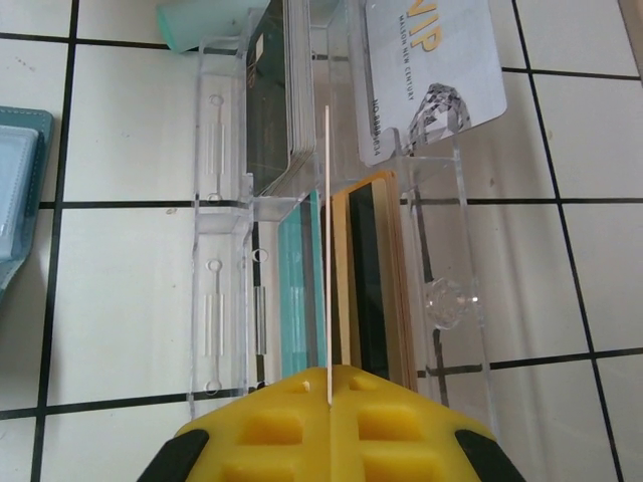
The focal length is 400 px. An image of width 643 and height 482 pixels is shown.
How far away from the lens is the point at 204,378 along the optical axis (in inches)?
7.71

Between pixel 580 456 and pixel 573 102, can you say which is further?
pixel 573 102

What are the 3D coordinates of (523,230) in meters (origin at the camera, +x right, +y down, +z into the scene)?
(0.129, -0.009, 0.251)

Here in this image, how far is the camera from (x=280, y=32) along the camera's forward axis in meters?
0.167

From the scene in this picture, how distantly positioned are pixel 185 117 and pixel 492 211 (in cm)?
19.5

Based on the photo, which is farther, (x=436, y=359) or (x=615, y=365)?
(x=615, y=365)

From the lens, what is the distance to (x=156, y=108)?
225 mm

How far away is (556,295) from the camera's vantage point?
9.62 inches

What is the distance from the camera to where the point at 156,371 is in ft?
0.633

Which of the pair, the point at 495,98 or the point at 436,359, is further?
the point at 436,359

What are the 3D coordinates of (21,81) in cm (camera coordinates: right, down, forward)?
(-16.3, -8.9, 21.4)

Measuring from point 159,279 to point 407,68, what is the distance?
6.03 inches

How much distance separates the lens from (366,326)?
5.18 inches

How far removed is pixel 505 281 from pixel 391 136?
139 millimetres

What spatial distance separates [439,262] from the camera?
0.234 m

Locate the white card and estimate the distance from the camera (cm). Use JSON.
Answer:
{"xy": [443, 60], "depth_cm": 14.0}

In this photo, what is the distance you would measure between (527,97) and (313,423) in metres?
0.291

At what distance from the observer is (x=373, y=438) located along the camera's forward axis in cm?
7.2
